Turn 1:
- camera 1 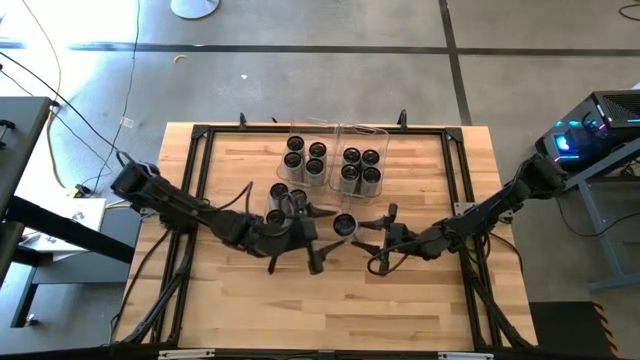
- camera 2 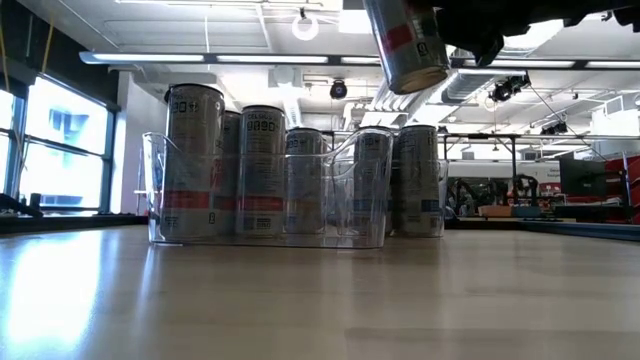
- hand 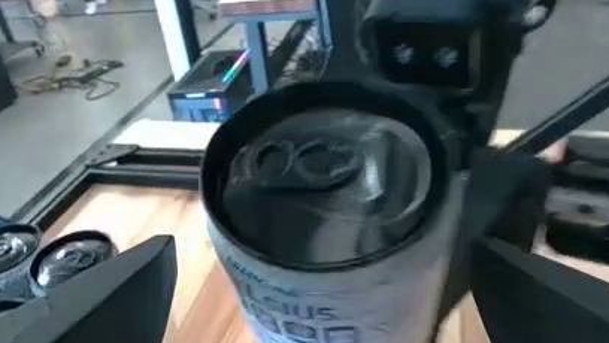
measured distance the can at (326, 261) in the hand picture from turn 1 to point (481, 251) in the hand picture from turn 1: 1.3in.
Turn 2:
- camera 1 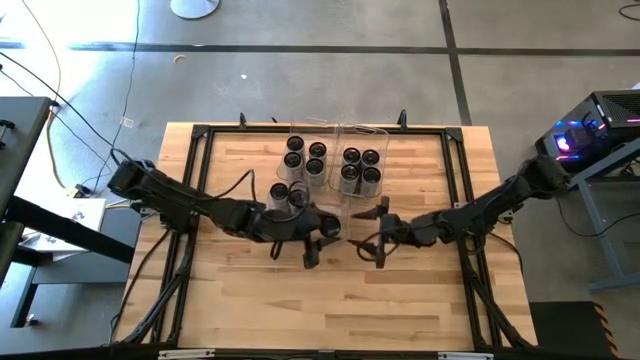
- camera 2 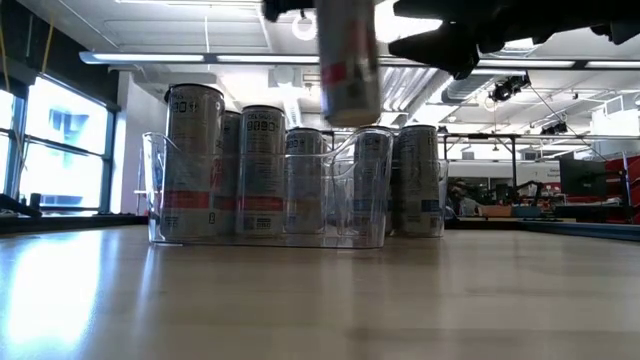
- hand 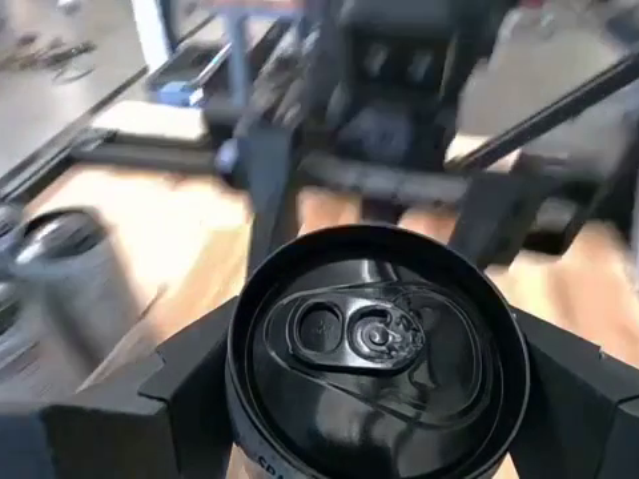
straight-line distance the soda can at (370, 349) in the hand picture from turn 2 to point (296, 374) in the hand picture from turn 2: 0.6in.
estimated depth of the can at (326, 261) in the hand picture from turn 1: 3.7in.
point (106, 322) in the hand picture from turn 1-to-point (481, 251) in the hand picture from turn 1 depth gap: 1.2in.
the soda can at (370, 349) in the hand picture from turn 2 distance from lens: 3.1in.
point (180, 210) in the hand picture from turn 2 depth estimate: 21.6in.
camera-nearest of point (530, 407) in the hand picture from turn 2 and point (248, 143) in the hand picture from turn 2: Point (530, 407) in the hand picture from turn 2.
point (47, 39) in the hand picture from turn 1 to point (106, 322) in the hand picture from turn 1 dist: 182.8in.
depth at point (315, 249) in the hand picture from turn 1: 3.8in.
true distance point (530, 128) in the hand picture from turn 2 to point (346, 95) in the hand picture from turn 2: 16.4in.
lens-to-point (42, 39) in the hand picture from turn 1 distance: 156.9in.
